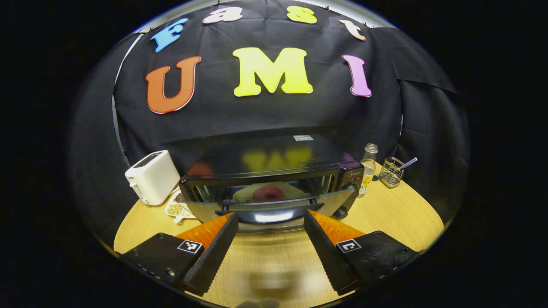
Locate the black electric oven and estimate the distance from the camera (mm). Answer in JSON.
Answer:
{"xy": [274, 164], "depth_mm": 219}

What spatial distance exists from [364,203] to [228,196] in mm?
391

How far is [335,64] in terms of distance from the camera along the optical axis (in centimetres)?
46.5

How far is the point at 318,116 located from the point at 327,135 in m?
0.108

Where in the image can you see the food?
(267, 193)

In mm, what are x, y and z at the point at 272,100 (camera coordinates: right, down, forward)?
(-4, -260, 508)

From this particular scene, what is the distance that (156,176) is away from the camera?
34.8 cm

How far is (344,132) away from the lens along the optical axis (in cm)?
59.3

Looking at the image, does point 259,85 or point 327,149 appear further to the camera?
point 259,85

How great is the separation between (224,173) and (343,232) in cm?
18.3

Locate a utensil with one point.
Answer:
(391, 171)

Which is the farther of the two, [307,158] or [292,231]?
[292,231]

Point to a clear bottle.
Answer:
(368, 169)

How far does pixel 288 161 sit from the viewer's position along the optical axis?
0.227m

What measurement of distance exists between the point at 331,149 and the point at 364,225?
0.243 meters

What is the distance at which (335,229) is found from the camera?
0.095 metres

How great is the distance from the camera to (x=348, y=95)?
0.516 m

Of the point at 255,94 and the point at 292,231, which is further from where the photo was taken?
the point at 255,94

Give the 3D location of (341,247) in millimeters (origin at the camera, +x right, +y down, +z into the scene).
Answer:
(44, 66, 61)

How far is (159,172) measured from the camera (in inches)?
14.52

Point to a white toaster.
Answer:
(152, 176)

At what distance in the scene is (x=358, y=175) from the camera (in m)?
0.201
